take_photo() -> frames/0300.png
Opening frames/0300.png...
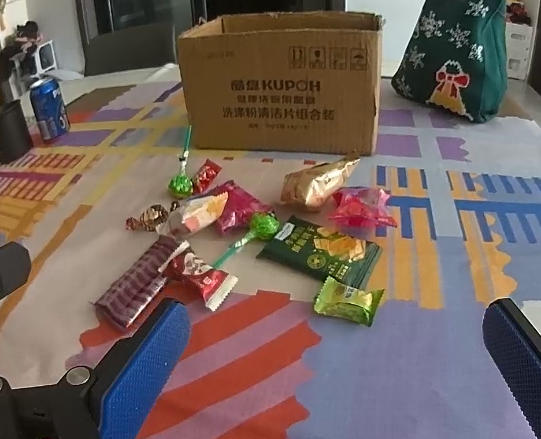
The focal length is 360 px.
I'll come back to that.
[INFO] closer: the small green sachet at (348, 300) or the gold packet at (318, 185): the small green sachet
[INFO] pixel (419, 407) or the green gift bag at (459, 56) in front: pixel (419, 407)
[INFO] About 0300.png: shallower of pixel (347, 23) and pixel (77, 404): pixel (77, 404)
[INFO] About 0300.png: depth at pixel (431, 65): 17.5 in
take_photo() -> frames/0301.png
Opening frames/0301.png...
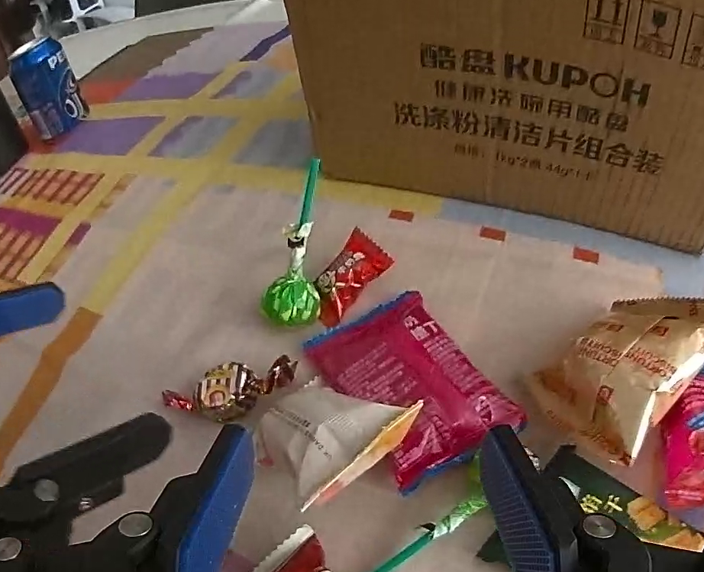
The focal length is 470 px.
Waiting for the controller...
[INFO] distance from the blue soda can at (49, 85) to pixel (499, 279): 17.9 in
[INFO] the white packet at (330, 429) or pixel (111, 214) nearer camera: the white packet at (330, 429)
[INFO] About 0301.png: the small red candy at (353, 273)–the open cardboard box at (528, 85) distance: 4.6 in
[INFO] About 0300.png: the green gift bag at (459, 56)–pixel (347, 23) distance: 6.6 in
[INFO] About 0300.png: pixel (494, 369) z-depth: 7.3 in
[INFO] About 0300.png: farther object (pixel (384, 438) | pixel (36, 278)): pixel (36, 278)
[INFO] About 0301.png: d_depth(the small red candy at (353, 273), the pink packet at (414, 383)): 1.6 in
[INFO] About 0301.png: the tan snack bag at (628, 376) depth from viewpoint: 5.3 in
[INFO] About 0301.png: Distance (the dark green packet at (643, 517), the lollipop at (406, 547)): 3.4 in
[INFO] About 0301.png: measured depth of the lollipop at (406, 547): 5.6 in
